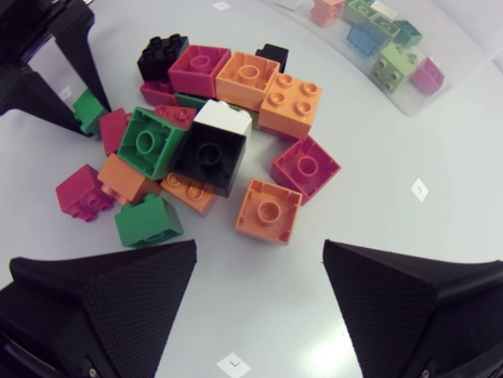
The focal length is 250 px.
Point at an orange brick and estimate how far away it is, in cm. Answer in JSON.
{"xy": [292, 98], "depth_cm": 14.0}
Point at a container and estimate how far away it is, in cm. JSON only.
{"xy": [418, 43], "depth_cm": 13.6}
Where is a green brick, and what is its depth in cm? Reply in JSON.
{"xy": [150, 140], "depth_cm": 13.3}
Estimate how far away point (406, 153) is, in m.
0.187
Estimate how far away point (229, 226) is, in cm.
15.6
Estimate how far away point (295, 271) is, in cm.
15.1
